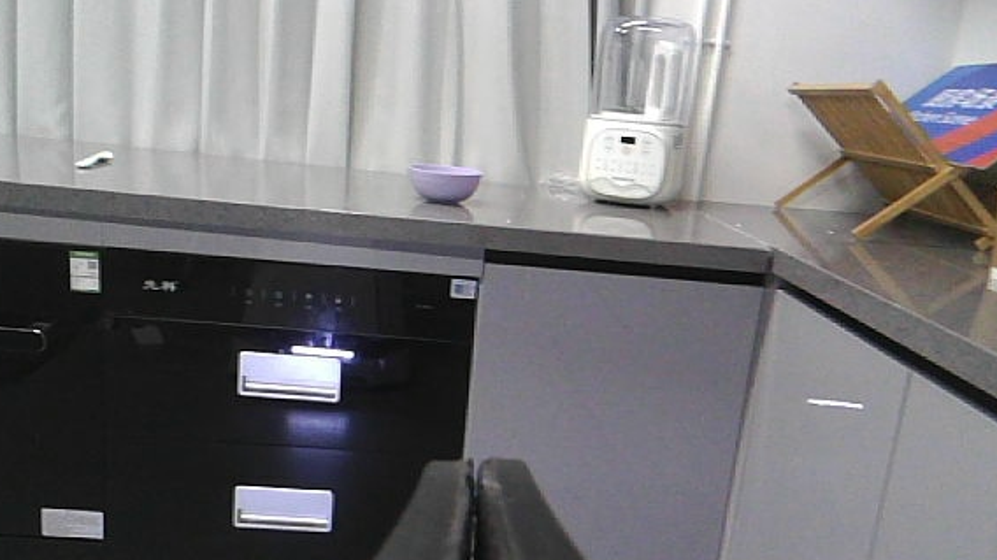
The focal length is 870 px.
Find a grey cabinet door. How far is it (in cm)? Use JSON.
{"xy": [620, 443], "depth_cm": 149.1}
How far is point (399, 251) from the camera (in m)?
1.38
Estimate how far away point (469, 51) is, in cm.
194.0
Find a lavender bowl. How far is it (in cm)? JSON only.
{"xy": [446, 181], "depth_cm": 149.5}
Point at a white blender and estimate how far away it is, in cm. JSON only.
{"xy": [638, 132], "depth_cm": 170.3}
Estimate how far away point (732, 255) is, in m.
1.40
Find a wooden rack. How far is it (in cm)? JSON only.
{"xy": [883, 144], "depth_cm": 165.9}
